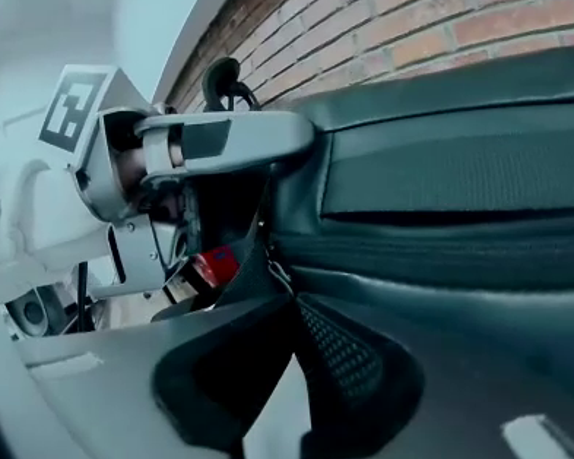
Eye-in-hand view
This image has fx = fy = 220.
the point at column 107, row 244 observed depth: 0.136 m
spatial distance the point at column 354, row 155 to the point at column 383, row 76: 0.379 m
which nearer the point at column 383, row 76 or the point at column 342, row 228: the point at column 342, row 228
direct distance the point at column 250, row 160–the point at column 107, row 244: 0.122 m
